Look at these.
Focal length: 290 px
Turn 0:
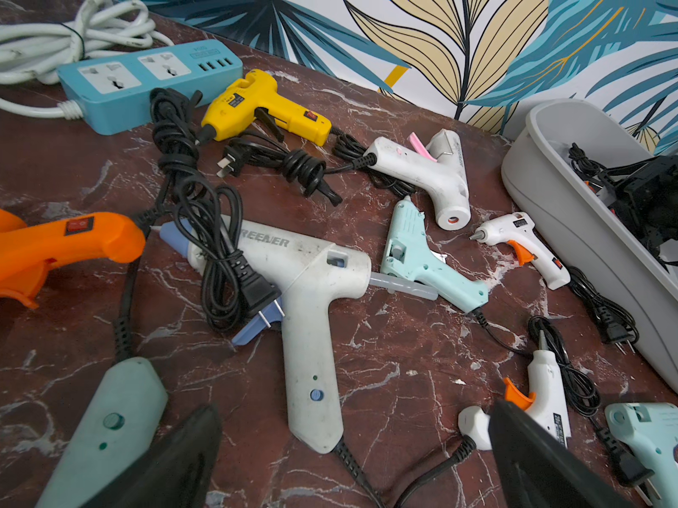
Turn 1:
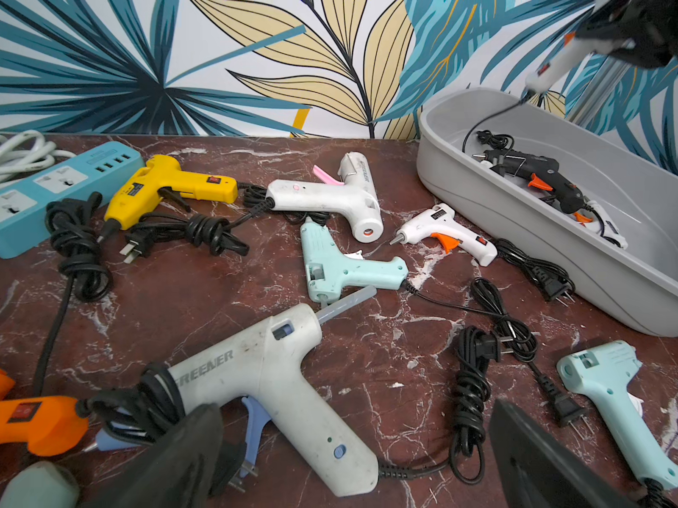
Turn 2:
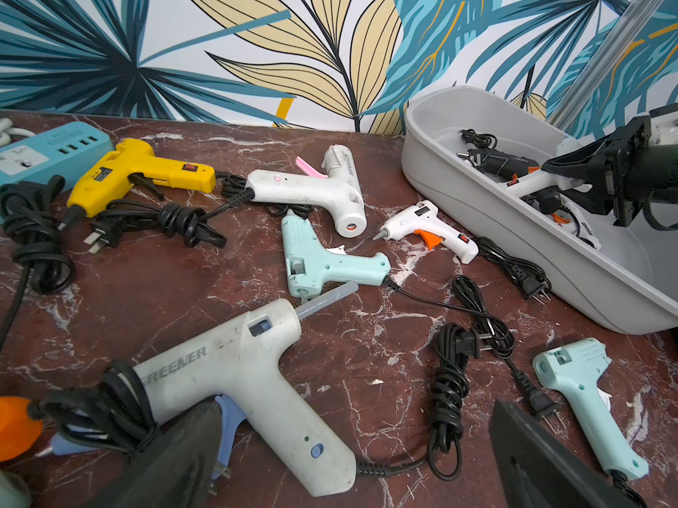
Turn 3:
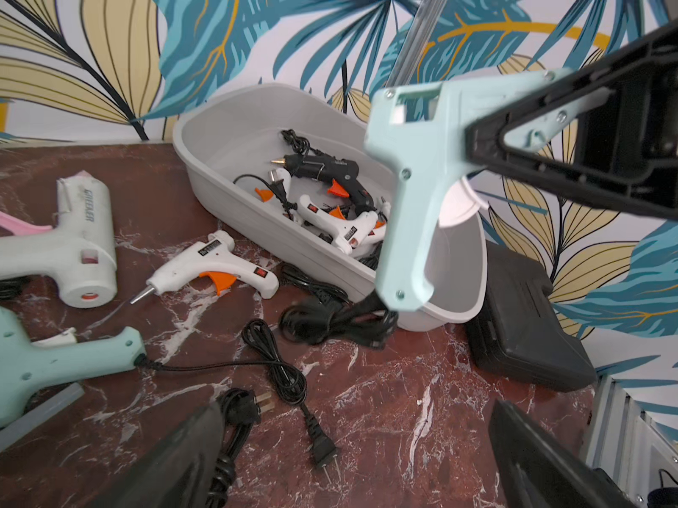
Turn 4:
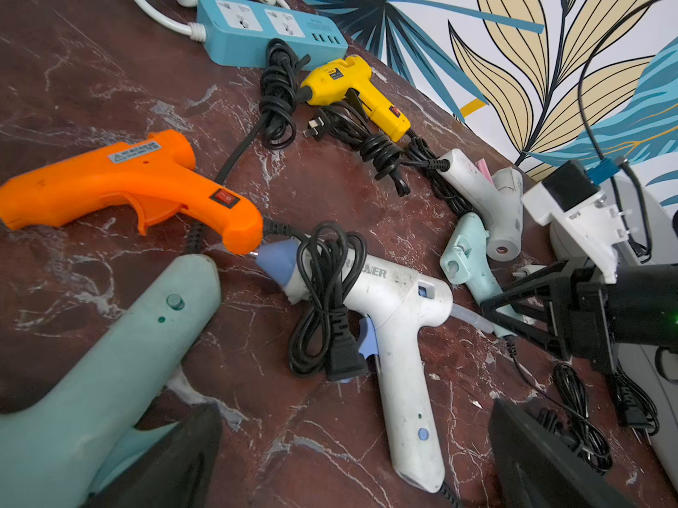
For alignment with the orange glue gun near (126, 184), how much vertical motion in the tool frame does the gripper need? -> up 5 cm
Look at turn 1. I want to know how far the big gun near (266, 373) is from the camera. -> 22 cm
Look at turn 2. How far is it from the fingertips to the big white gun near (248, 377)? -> 15 cm
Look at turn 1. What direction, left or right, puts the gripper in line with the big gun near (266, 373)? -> left
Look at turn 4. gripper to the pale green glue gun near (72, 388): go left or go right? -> left
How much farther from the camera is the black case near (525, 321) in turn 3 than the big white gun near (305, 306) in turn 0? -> 23 cm
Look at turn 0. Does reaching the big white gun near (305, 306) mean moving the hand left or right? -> left
